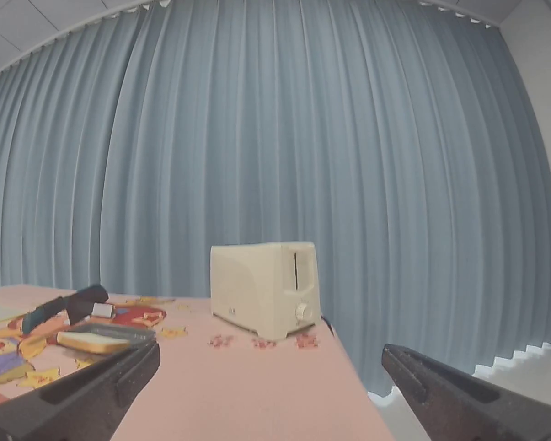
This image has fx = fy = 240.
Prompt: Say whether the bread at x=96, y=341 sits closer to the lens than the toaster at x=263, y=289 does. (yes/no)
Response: yes

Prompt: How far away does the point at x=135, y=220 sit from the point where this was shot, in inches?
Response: 47.3

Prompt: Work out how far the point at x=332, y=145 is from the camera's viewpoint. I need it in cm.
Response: 128.0

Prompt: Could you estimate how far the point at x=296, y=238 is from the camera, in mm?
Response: 1224

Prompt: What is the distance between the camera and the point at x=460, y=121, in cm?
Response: 128.3

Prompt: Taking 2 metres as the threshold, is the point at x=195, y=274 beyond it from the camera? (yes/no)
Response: no

